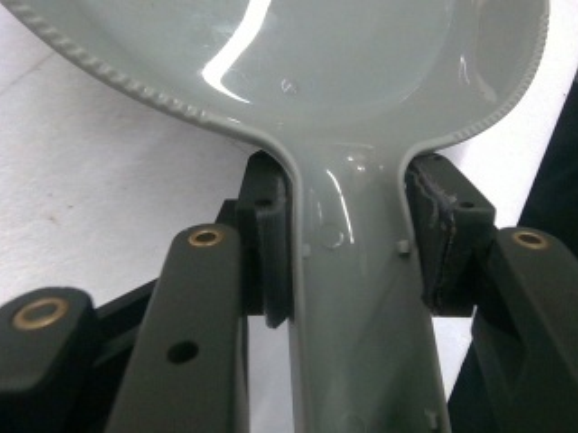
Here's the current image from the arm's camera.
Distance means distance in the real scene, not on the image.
How far off is point (190, 175) from point (239, 285)?
89 mm
How much more depth does point (190, 175) have than point (239, 285)?
80 mm
Which object lies further away from the lens, point (147, 132) or point (340, 150)?
point (147, 132)
Need depth of point (82, 74) from the camera.
146 mm
